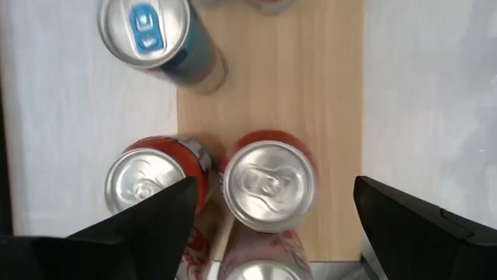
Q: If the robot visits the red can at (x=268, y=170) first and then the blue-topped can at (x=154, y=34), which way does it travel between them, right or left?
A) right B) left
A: B)
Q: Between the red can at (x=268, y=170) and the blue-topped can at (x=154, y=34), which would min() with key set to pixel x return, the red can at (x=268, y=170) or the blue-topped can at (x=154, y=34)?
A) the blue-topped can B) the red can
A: A)
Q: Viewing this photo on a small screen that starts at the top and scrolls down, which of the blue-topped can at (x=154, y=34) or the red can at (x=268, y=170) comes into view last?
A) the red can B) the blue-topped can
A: A)
